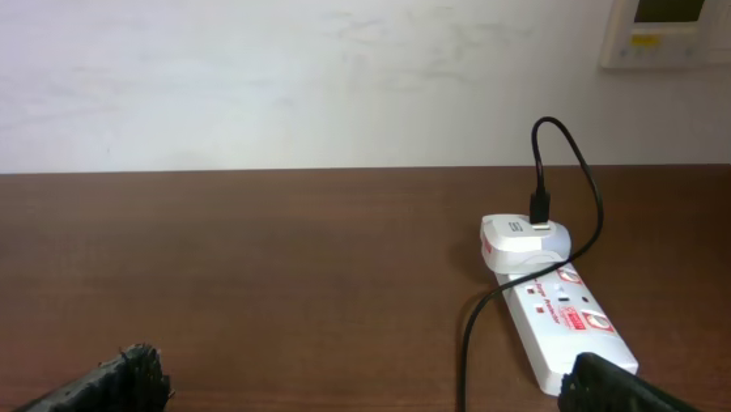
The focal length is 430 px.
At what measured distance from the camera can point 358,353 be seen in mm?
318

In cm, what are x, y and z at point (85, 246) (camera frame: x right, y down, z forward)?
(-30.1, 4.4, 45.4)

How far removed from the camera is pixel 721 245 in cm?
43.9

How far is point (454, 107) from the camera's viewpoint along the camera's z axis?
587 millimetres

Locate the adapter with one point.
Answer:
(522, 245)

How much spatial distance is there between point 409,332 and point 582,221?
0.276m

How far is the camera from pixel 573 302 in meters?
0.325

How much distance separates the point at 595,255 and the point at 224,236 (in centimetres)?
39.2

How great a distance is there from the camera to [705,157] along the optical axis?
0.620 metres

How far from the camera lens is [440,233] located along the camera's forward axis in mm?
467

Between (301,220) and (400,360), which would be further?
(301,220)

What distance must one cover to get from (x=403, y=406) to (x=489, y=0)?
1.563 ft

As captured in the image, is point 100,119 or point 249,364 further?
point 100,119

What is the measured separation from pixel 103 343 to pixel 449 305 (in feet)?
0.921

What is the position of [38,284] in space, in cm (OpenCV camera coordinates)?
(-30.9, 7.4, 39.9)

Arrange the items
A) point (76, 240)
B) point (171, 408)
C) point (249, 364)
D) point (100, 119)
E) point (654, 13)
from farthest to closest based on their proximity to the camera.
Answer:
point (100, 119) → point (654, 13) → point (76, 240) → point (249, 364) → point (171, 408)

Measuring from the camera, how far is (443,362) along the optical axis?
1.011 feet

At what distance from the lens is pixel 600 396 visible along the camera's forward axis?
0.081m
